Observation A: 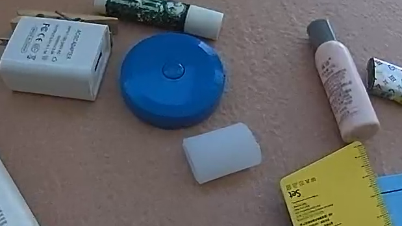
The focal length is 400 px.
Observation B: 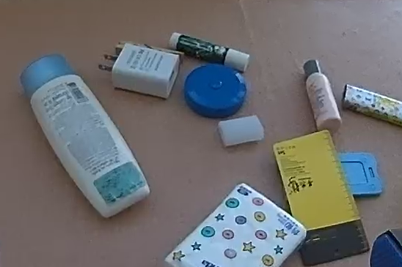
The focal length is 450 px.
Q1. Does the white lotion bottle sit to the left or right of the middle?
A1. left

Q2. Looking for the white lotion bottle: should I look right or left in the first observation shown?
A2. right

